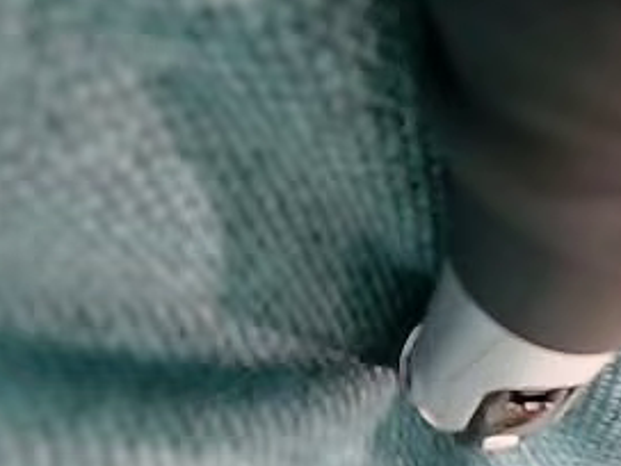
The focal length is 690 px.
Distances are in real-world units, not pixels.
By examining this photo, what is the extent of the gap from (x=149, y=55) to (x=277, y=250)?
25 mm

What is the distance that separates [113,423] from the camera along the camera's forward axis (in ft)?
0.28

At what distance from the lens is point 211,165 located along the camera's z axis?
0.268 feet

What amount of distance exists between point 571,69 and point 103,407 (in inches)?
2.45

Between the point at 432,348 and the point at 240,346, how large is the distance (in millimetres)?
25

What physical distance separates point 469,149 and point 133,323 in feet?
0.14

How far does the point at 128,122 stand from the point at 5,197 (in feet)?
0.04

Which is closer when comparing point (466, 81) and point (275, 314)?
point (466, 81)

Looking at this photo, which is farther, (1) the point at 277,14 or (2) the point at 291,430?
(2) the point at 291,430

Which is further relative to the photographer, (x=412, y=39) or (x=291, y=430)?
(x=291, y=430)

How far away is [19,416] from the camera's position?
0.08 meters

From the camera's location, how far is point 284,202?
0.09 m

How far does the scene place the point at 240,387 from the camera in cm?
9.3

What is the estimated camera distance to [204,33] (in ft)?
0.25

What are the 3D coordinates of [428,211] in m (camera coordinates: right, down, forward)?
(0.015, -0.003, 0.088)

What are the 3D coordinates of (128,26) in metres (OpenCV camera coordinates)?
(-0.016, -0.019, 0.075)

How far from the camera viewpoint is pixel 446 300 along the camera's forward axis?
9.0 centimetres

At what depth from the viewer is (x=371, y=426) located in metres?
0.10

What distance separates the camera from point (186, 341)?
0.09m

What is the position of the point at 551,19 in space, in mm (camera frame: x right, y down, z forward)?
(21, -19, 59)
